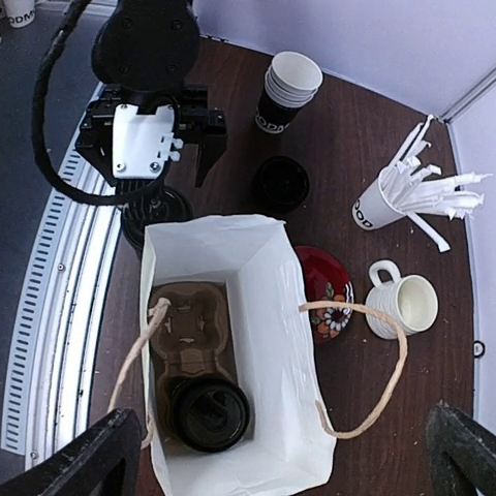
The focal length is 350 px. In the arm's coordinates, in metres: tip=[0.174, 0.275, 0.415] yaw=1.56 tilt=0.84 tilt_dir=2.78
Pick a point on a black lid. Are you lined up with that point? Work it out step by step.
Black lid: pixel (209, 407)
Where the gripper would land, going straight down: (187, 387)
Error right in the picture ≈ 0.023 m
Error up in the picture ≈ -0.022 m
Picture right, in the arm's axes = (cos(yaw), sin(yaw)) = (cos(1.56), sin(1.56)) = (0.011, 1.000)
Picture up, in the arm's axes = (-sin(yaw), cos(yaw)) = (-1.000, 0.011)
Move = error right · picture right + error up · picture up = 0.023 · (0.011, 1.000) + (-0.022) · (-1.000, 0.011) = (0.022, 0.023) m
Target = tip + move = (0.174, 0.275) + (0.022, 0.023) = (0.196, 0.298) m
Length of the move = √(0.022² + 0.023²) = 0.032 m
Lined up (within 0.02 m)? 0.032 ≥ 0.02, so no
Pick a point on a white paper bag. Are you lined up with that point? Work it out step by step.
White paper bag: pixel (244, 252)
Where the gripper would land, going straight down: (187, 387)
Error right in the picture ≈ 0.044 m
Error up in the picture ≈ 0.131 m
Picture right, in the arm's axes = (cos(yaw), sin(yaw)) = (cos(1.56), sin(1.56)) = (0.011, 1.000)
Picture up, in the arm's axes = (-sin(yaw), cos(yaw)) = (-1.000, 0.011)
Move = error right · picture right + error up · picture up = 0.044 · (0.011, 1.000) + 0.131 · (-1.000, 0.011) = (-0.131, 0.045) m
Target = tip + move = (0.174, 0.275) + (-0.131, 0.045) = (0.043, 0.320) m
Length of the move = √((-0.131)² + 0.045²) = 0.139 m
Lined up (within 0.02 m)? 0.139 ≥ 0.02, so no
